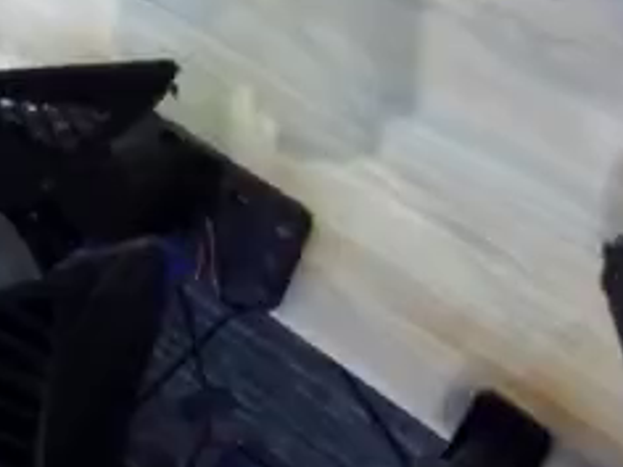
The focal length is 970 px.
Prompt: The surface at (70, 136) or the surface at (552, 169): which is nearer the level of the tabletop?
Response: The surface at (552, 169) is lower.

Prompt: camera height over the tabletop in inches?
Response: The camera is at 17.8 inches.

